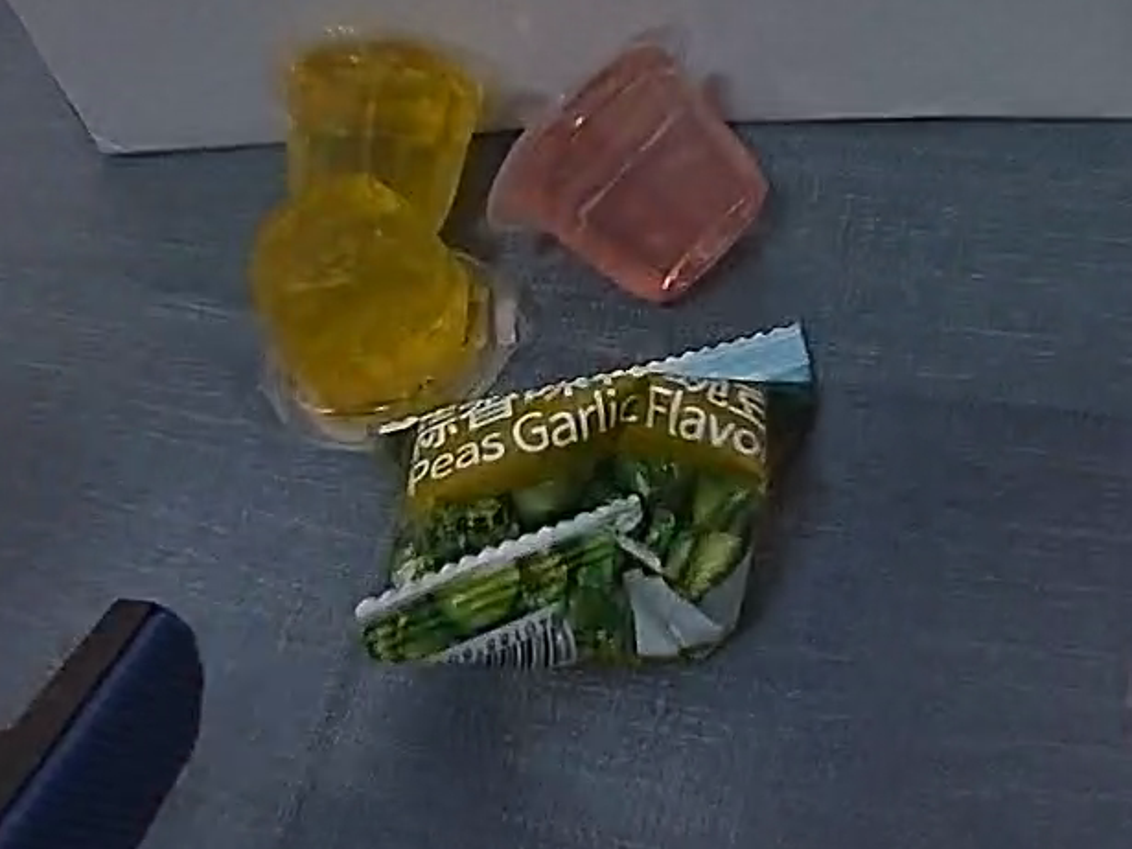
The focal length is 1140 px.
Between the green pea snack bag and the pink jelly cup, the one closer to the camera is the green pea snack bag.
The pink jelly cup measures 1.5 inches across.
